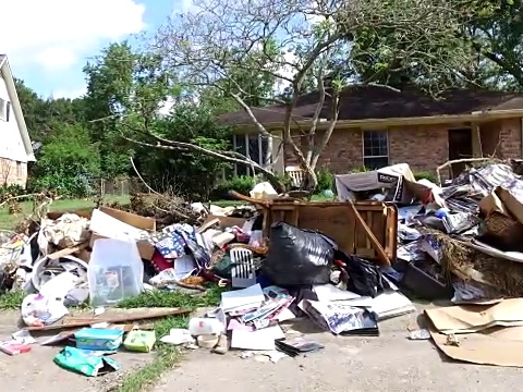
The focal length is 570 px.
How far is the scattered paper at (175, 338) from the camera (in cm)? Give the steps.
Opposite edges: (159, 338), (195, 343)
Actual span ≈ 29.9 cm
Span in the image = √((195 - 159)² + (343 - 338)²) = 36 px
Depth = focal length × actual span / span in the image = 570 × 29.9 / 36 = 473.4 cm
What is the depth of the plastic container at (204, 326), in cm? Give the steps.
Opposite edges: (188, 326), (225, 326)
Actual span ≈ 30.7 cm
Span in the image = 225 - 188 = 37 px
Depth = focal length × actual span / span in the image = 570 × 30.7 / 37 = 472.9 cm
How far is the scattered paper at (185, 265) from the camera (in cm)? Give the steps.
Opposite edges: (174, 270), (194, 262)
Actual span ≈ 24.4 cm
Span in the image = √((194 - 174)² + (270 - 262)²) = 22 px
Depth = focal length × actual span / span in the image = 570 × 24.4 / 22 = 632.2 cm
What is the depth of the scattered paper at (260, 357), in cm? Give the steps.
Opposite edges: (239, 357), (288, 355)
Actual span ≈ 37.9 cm
Span in the image = √((288 - 239)² + (357 - 355)²) = 49 px
Depth = focal length × actual span / span in the image = 570 × 37.9 / 49 = 440.9 cm
